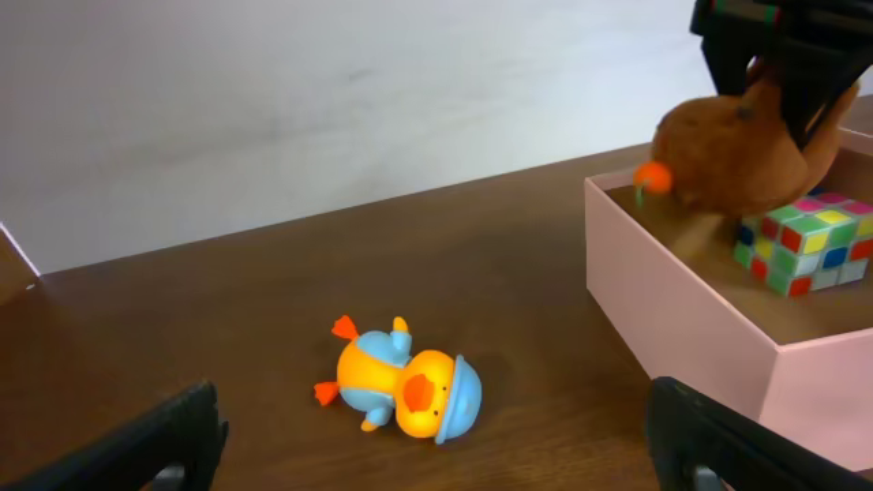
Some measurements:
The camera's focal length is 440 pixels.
Input: Viewed upside down, would the brown plush toy at column 722, row 156 look higher in the photo than the colourful puzzle cube at column 805, row 244?
Output: no
Input: Treated as a south-up map, would the colourful puzzle cube at column 805, row 244 lie to the north of the brown plush toy at column 722, row 156?
Output: yes
Input: Suppose the photo fades out column by column, beginning on the left. Is the colourful puzzle cube at column 805, row 244 gone before the middle of the picture?
Output: no
